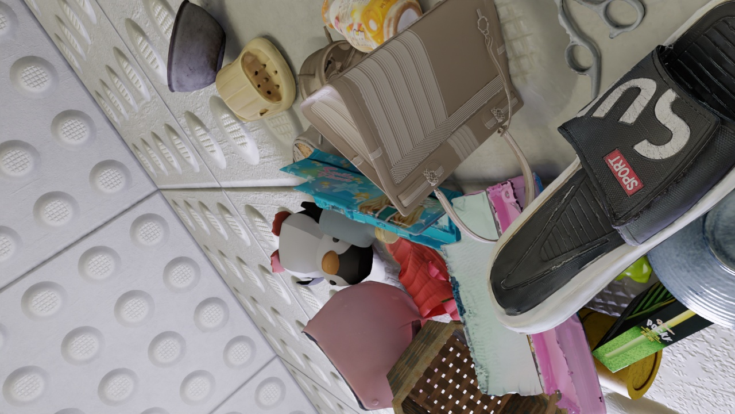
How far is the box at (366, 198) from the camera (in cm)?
66.8
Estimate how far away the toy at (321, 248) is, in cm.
94.8
